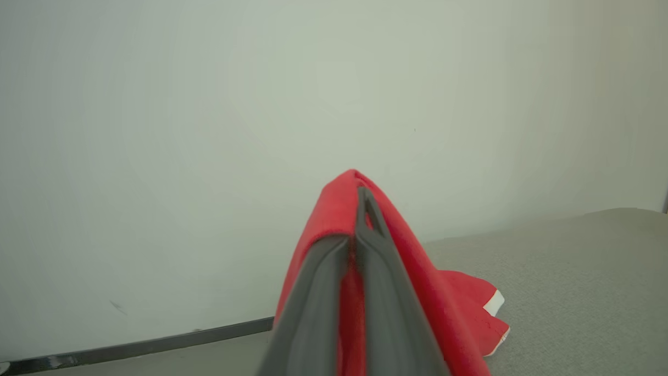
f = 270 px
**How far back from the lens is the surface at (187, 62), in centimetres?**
59.3

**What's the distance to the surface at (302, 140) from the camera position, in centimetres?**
68.7

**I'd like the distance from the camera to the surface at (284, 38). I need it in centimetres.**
61.1

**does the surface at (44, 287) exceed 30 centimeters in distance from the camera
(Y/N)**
Y

